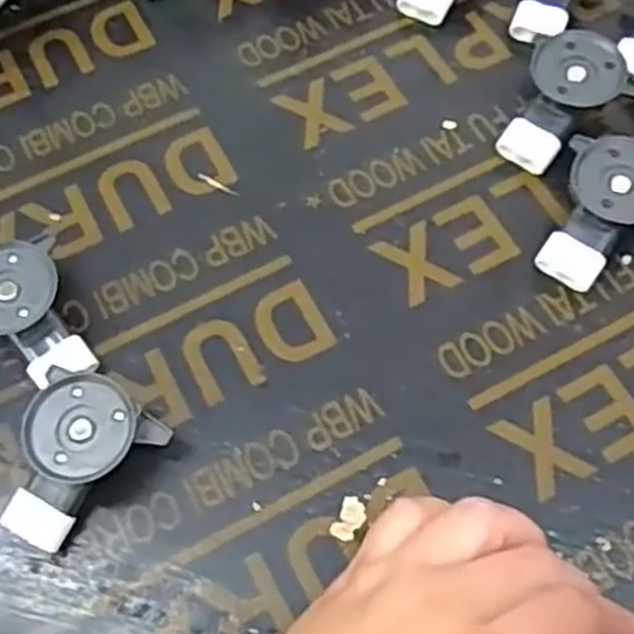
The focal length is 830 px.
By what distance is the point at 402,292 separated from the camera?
0.373 m

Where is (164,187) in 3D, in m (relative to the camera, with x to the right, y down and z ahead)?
(-0.073, -0.062, 0.398)

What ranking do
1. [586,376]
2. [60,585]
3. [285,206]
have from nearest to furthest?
[60,585] → [586,376] → [285,206]

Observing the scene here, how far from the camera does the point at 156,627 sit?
1.021ft

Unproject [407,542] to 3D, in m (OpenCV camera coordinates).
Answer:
(0.031, 0.076, 0.280)

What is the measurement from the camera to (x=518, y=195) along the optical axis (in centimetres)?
39.5

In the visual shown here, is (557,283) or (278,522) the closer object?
(278,522)

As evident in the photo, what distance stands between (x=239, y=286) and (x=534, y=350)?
13.3 centimetres

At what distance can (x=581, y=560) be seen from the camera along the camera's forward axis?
0.321 metres

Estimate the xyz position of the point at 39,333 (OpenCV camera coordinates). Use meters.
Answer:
(-0.117, 0.007, 0.346)

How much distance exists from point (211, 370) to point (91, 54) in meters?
0.193

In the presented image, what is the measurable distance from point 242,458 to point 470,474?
0.093 metres

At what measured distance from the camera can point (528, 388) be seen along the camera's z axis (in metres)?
0.352

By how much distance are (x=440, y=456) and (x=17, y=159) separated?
249 mm

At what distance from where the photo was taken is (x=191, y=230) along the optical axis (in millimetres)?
386

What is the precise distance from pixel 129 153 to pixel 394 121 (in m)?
0.132

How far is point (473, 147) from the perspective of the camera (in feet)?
1.333

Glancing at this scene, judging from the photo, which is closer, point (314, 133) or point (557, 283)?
point (557, 283)

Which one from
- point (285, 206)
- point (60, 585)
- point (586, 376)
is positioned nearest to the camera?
point (60, 585)

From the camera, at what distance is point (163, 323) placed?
367 millimetres

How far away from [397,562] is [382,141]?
0.703 feet

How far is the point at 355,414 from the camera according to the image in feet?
1.141

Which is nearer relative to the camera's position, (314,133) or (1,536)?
(1,536)
